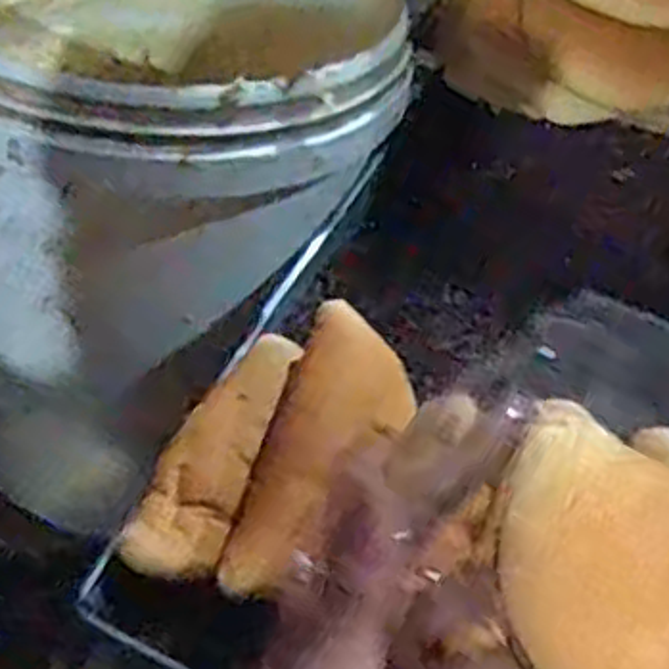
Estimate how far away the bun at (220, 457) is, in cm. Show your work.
Edge pixels: (276, 334), (154, 576)
True span ≈ 13.7 cm
Apparent span = √((276 − 154)² + (576 − 334)²) = 271 px
Focal length ≈ 1090 px
Depth = focal length × true span ÷ apparent span = 1090 × 13.7 ÷ 271 = 55.1 cm
